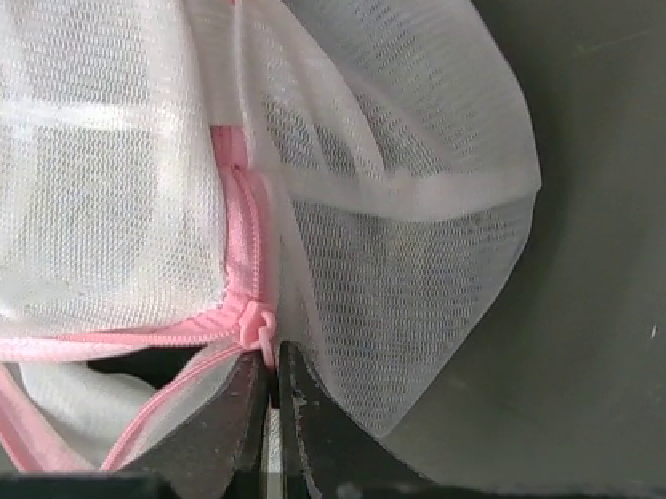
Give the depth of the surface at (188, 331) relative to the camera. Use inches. ~5.3 inches.
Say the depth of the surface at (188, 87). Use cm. ~12.6 centimeters.
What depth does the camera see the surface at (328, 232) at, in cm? ~14.8 centimeters.
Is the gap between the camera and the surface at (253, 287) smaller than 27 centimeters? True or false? True.
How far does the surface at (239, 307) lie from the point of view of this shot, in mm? ~132 millimeters.
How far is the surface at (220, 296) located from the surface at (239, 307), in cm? ~0.5 centimeters.
